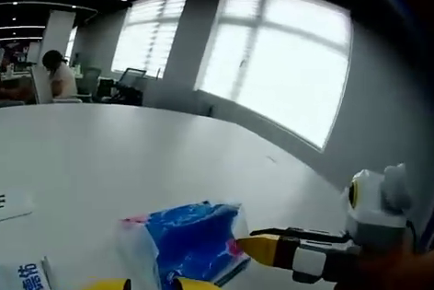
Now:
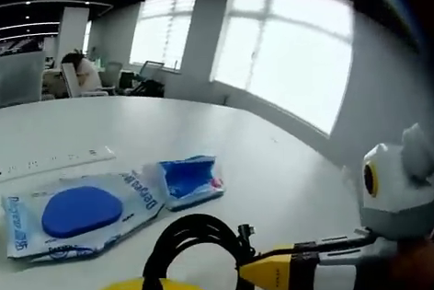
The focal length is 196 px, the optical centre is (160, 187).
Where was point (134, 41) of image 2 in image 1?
[118, 48]
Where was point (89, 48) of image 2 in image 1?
[72, 54]
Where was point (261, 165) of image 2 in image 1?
[273, 206]
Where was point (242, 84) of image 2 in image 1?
[229, 94]
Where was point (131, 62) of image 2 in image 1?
[113, 69]
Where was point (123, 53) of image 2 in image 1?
[105, 60]
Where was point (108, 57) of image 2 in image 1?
[89, 64]
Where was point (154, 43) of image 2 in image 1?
[137, 50]
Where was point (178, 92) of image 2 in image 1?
[159, 101]
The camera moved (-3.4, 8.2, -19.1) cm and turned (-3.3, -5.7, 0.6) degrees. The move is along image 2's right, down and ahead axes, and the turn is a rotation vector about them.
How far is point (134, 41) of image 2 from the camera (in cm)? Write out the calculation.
Same point in image 1: (118, 48)
Lens distortion: too large to triangulate
Depth ~ 350.0 cm
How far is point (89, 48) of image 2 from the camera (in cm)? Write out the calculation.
Same point in image 1: (72, 54)
Lens distortion: too large to triangulate
Depth ~ 457.5 cm
